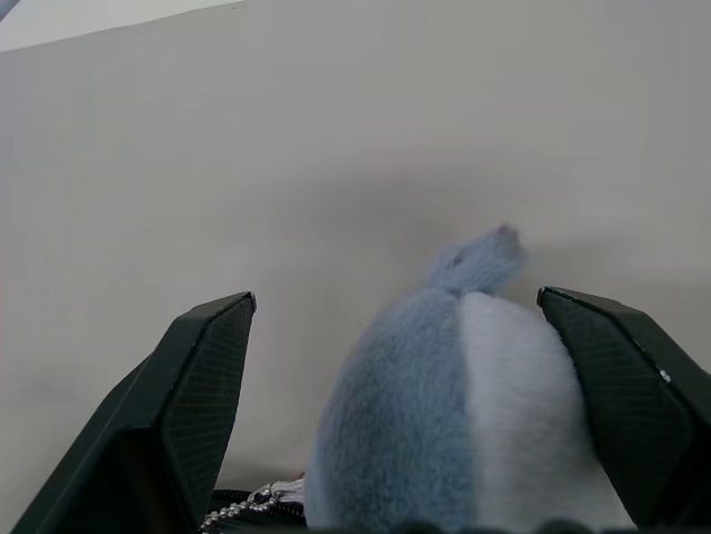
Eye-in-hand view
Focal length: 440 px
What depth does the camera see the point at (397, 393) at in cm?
8.2
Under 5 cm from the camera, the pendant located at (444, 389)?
nope
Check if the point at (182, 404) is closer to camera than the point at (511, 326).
yep
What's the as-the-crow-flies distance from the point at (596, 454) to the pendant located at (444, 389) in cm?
3.1
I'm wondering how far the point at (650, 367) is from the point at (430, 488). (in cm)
3.9
